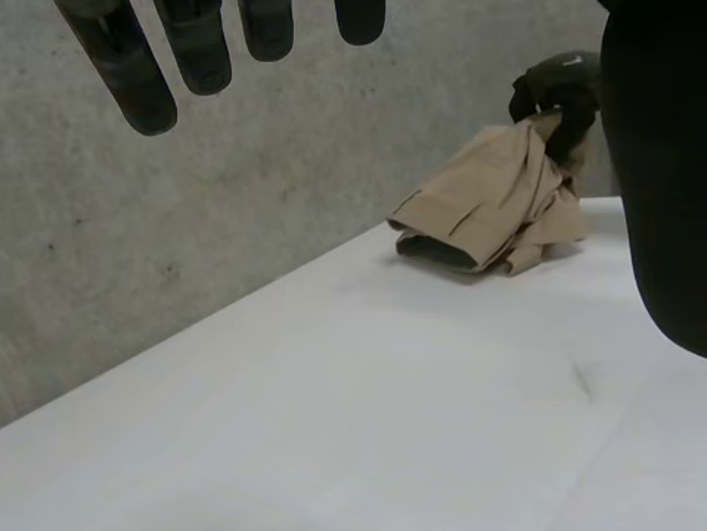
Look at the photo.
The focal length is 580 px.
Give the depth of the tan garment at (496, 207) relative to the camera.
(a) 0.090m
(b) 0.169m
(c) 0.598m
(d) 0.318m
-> c
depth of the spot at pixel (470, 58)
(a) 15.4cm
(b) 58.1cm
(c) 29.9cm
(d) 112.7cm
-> d
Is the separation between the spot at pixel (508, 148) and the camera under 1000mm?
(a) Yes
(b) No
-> a
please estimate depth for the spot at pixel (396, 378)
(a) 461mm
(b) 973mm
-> a
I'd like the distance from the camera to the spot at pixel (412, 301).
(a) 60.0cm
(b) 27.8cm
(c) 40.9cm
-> a
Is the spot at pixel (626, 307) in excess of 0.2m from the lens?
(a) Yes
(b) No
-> a
